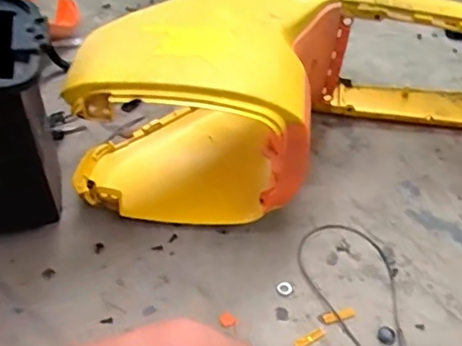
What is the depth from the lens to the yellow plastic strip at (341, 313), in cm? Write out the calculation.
Opposite edges: (320, 320), (354, 311)
Physical span parallel to the image plane ~ 5.1 cm
Span in the image = sqrt((354 - 320)**2 + (320 - 311)**2) = 35 px
Focal length ~ 570 px
Distance = focal length * physical span / span in the image = 570 * 5.1 / 35 = 83.1 cm
